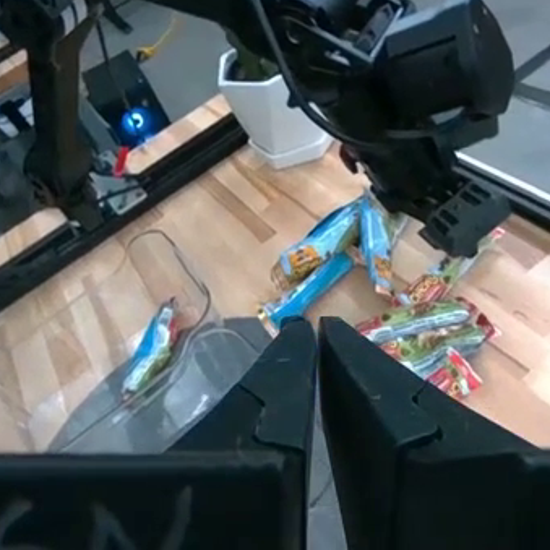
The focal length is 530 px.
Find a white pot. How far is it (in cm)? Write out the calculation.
Location: (289, 141)
Opposite edges: (221, 56), (307, 162)
Apparent size = √((307 - 221)² + (162 - 56)²) = 136 px
Actual size ≈ 17.6 cm
Depth = focal length · actual size / apparent size = 530 · 17.6 / 136 = 68.6 cm
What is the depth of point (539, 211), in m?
0.52
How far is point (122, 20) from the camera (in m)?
4.22
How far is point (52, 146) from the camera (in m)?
0.62
